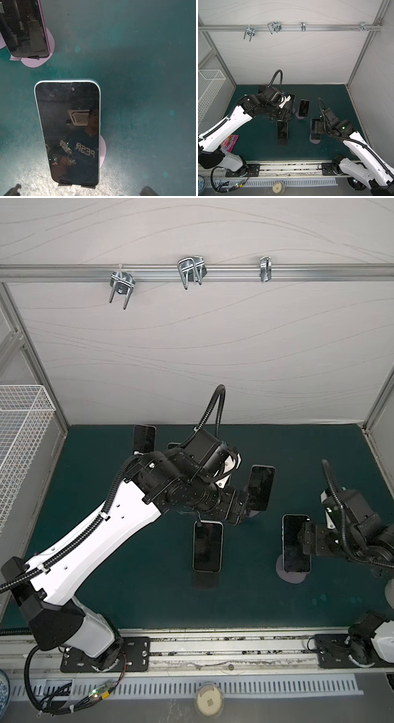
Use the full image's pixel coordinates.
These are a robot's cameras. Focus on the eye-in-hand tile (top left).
Q1. will need to grip the blue-edged phone @ (x=68, y=133), how wide is it
Answer in centimetres.
A1. 6.9

Q2. How far into the scene is the purple-edged phone @ (x=24, y=25), counting from the camera? Answer in centimetres.
A2. 20.6

